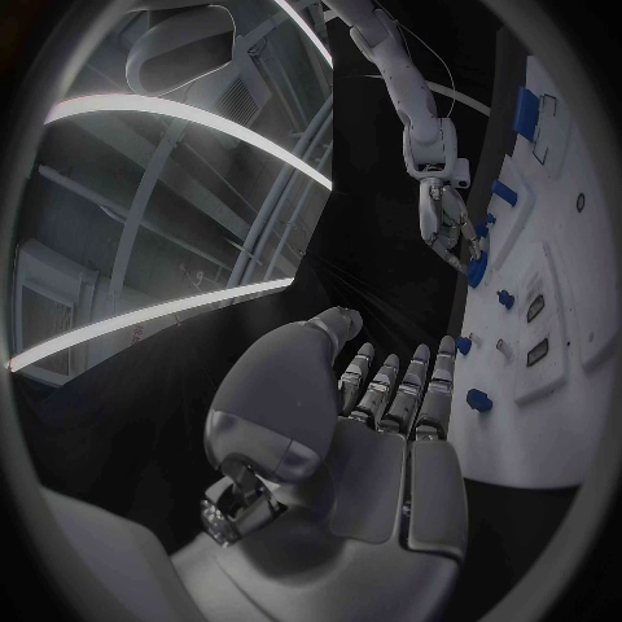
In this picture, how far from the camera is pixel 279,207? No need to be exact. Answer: About 242 cm
